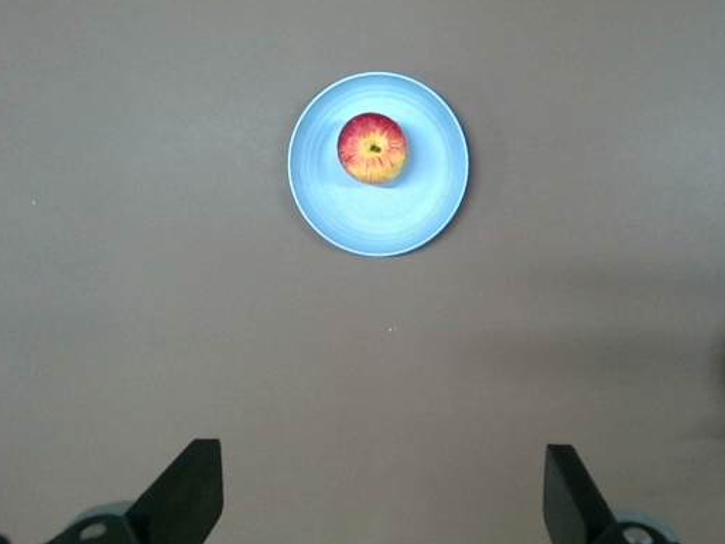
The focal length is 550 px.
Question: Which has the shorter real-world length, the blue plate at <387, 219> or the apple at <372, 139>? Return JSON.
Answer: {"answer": "apple"}

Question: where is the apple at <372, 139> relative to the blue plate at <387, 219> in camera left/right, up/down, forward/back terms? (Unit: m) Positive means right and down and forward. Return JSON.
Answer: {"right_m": -0.012, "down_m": -0.076, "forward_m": -0.067}

